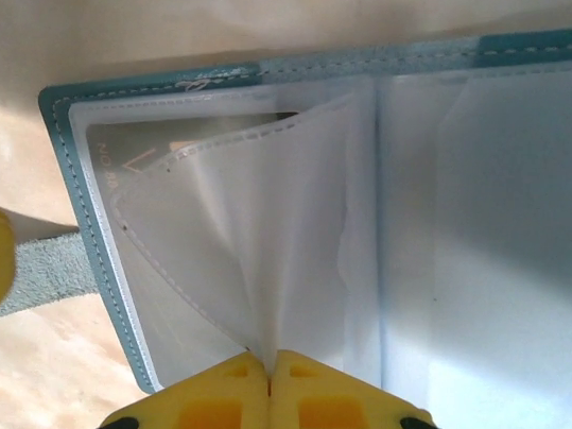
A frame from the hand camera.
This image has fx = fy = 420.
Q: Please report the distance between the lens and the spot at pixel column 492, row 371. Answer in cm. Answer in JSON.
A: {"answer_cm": 11.1}
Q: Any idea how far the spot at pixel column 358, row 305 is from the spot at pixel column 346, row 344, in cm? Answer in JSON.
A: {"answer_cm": 1.3}
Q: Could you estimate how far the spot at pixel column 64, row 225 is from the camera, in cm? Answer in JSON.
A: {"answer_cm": 12.5}
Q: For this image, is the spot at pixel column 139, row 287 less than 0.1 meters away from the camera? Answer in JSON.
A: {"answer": false}
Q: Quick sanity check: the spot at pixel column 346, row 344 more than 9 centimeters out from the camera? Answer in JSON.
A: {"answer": true}
